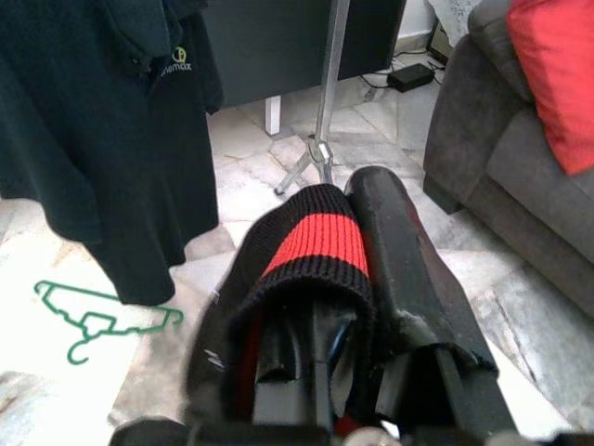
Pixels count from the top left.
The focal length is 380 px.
From the viewpoint of this photo, point (490,282) is ninety-nine centimetres away.
In camera coordinates, point (121,320) has a depth of eighty-eight centimetres.
Point (87,368) sits eighty centimetres from the camera.
From where the picture was taken, point (274,136) is about one hundred thirty-five centimetres away.
Seen from the camera, point (543,91) lies at a depth of sixty-nine centimetres.
From where the picture was taken, point (67,413) is about seventy-five centimetres away.
The photo places point (524,42) at a depth of sixty-eight centimetres.
The segment joining point (121,320) and point (524,42) has a length of one hundred one centimetres.
